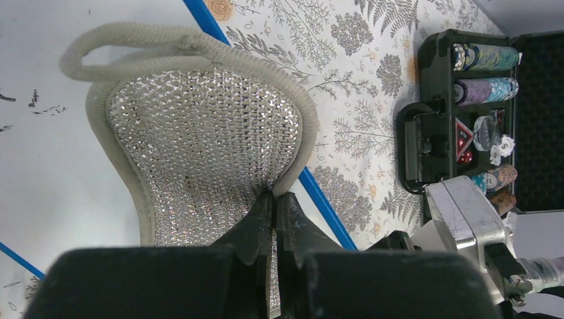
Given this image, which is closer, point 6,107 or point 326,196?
point 6,107

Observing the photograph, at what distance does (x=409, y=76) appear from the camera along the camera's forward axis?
17.25 inches

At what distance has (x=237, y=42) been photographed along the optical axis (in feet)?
0.948

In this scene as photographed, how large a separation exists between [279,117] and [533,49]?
619mm

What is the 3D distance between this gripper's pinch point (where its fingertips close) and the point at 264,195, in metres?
0.021

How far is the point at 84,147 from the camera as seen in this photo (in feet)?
0.749

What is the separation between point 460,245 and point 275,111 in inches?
4.22

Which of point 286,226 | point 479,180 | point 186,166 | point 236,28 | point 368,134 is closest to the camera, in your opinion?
point 286,226

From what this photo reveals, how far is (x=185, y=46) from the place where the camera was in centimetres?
11.7

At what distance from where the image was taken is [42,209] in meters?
0.218

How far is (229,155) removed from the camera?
0.434ft

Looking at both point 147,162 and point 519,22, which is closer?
point 147,162

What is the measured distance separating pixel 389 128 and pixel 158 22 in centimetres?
32.6

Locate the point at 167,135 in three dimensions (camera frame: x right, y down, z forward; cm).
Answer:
(-5.3, -1.2, 13.0)

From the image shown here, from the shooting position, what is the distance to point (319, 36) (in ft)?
1.124

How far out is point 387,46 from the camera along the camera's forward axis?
0.407 metres

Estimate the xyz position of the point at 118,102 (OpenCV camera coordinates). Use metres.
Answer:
(-0.073, -0.027, 0.125)

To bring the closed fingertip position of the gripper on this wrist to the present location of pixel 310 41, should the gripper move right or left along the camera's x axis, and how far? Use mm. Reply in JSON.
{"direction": "right", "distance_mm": 34}

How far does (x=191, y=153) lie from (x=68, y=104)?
15.8 cm

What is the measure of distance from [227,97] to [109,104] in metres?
0.054

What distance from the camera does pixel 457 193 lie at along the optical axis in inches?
6.00

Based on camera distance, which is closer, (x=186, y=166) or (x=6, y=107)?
(x=186, y=166)

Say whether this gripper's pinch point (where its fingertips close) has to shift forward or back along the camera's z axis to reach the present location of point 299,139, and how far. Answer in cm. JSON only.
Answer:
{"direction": "back", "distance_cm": 2.0}

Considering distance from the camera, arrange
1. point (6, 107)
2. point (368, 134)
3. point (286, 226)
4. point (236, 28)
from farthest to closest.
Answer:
point (368, 134), point (236, 28), point (6, 107), point (286, 226)

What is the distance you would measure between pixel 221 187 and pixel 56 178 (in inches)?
6.59

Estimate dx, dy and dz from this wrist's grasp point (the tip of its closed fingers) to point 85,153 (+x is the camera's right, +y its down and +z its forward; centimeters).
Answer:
(-15.8, -2.6, 8.0)

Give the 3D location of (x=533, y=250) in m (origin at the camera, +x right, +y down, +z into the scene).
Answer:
(0.642, 0.227, 0.726)
